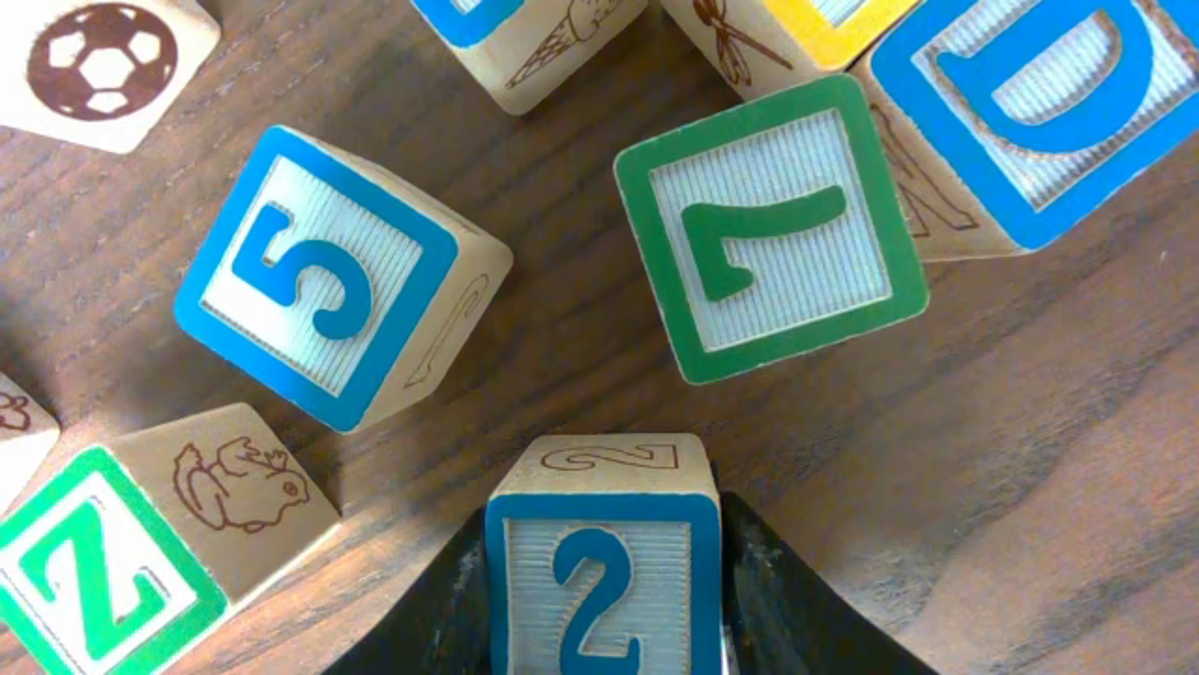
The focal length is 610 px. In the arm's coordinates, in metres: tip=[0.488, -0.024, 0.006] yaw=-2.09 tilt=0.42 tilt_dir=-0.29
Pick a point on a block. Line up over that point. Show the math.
Block: at (784, 270)
Spot straight below the gripper: (592, 557)
Error right in the picture ≈ 0.025 m
Error up in the picture ≈ 0.043 m
Picture right, in the arm's axes = (cos(yaw), sin(yaw)) = (cos(-2.09), sin(-2.09)) = (-0.496, -0.868)
Picture up, in the arm's axes = (-sin(yaw), cos(yaw)) = (0.868, -0.496)
Move = error right * picture right + error up * picture up = 0.025 * (-0.496, -0.868) + 0.043 * (0.868, -0.496) = (0.025, -0.043) m
Target = tip + move = (0.488, -0.024) + (0.025, -0.043) = (0.513, -0.067) m
Length of the move = sqrt(0.025^2 + (-0.043)^2) = 0.050 m
Lined up before the move (within 0.02 m)? 0.050 >= 0.02, so no
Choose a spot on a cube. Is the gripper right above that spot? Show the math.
Cube: at (602, 527)
Spot straight below the gripper: (592, 557)
Error right in the picture ≈ 0.004 m
Error up in the picture ≈ 0.011 m
Picture right, in the arm's axes = (cos(yaw), sin(yaw)) = (cos(-2.09), sin(-2.09)) = (-0.496, -0.868)
Picture up, in the arm's axes = (-sin(yaw), cos(yaw)) = (0.868, -0.496)
Move = error right * picture right + error up * picture up = 0.004 * (-0.496, -0.868) + 0.011 * (0.868, -0.496) = (0.008, -0.009) m
Target = tip + move = (0.488, -0.024) + (0.008, -0.009) = (0.496, -0.033) m
Length of the move = sqrt(0.008^2 + (-0.009)^2) = 0.012 m
Lined up (within 0.02 m)? 0.012 < 0.02, so yes
